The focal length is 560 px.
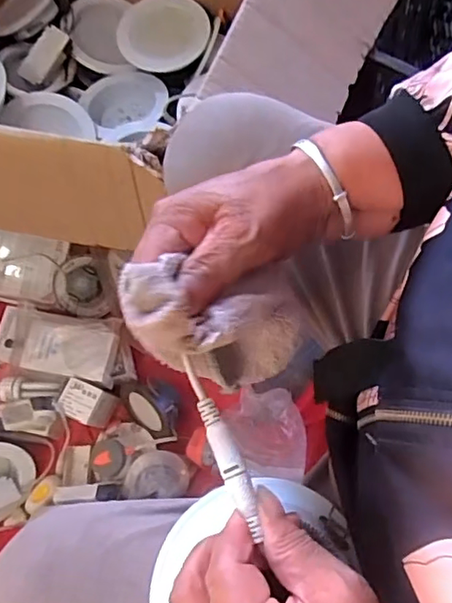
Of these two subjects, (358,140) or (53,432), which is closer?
(358,140)

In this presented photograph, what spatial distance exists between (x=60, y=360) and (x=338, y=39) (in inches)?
21.37

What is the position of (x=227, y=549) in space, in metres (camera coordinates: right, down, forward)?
(0.001, 0.108, 0.237)

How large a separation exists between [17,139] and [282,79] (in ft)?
0.926

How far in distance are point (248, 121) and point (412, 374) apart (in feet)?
0.857

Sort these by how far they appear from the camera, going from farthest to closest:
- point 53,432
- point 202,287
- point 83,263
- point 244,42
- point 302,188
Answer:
1. point 83,263
2. point 53,432
3. point 244,42
4. point 302,188
5. point 202,287

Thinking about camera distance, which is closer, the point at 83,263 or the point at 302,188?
the point at 302,188

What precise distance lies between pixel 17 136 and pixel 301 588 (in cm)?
53.4

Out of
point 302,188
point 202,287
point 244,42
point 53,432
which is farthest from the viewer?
point 53,432

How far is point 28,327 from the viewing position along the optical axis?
842mm

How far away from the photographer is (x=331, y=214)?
0.322 metres

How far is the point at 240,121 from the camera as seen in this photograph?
1.386 feet

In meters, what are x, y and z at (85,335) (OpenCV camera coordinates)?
(-0.189, 0.051, 0.811)

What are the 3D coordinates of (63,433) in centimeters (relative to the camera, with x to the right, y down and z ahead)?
(-22.7, 19.3, 82.8)

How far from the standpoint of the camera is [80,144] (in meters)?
0.601

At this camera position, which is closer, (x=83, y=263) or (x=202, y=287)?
(x=202, y=287)

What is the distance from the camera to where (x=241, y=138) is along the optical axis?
41.8cm

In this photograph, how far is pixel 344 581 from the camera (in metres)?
0.227

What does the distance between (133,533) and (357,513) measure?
5.71 inches

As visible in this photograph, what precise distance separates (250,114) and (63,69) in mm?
596

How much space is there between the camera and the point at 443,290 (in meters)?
0.240

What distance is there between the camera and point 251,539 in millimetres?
249

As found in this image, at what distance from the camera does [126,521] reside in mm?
372
